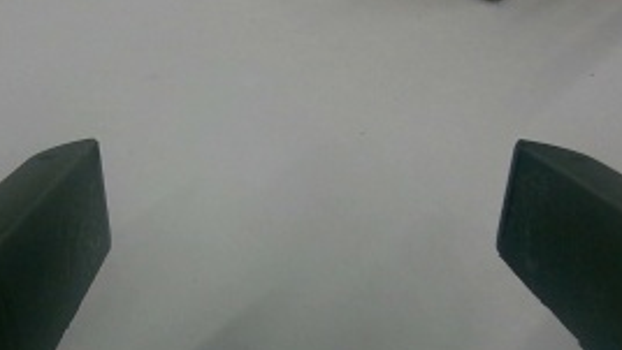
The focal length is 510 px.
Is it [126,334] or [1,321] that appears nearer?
[1,321]

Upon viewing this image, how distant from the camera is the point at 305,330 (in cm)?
12.2

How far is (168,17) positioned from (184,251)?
119 mm

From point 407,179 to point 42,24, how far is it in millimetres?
164

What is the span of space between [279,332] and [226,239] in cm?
3.1

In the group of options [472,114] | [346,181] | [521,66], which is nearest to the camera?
[346,181]

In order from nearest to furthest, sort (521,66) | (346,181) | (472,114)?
(346,181), (472,114), (521,66)

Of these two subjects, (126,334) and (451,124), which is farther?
(451,124)

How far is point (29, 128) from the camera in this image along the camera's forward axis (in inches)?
6.39

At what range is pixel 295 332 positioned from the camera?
0.121 m

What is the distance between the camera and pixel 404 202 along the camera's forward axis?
150 mm

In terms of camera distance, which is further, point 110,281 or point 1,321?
point 110,281

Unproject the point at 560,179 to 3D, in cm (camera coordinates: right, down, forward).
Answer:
(4.1, 0.1, 8.6)

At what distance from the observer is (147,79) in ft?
0.598

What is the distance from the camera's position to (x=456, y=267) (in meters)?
0.136

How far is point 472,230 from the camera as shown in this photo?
0.475ft

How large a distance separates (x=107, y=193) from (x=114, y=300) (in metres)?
0.037

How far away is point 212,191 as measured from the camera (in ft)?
0.489

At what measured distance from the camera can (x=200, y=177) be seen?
15.2 cm

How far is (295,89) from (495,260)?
8.8cm

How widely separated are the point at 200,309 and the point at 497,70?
14.1cm

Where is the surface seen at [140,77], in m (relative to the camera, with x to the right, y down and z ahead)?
(-0.064, -0.036, 0.183)

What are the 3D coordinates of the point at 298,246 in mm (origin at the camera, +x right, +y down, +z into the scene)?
(-4, 20, 138)
